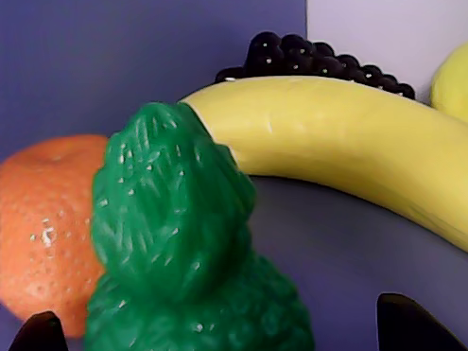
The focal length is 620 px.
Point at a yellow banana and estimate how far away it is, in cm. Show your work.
Pixel: (369, 143)
Opposite edges: (378, 204), (417, 102)
Span in pixels = √((417 − 378)² + (204 − 102)²) = 109 px
True span ≈ 3.5 cm
Depth = focal length × true span / span in pixels = 620 × 3.5 / 109 = 19.9 cm
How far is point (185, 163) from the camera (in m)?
0.080
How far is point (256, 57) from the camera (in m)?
0.257
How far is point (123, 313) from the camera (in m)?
0.091
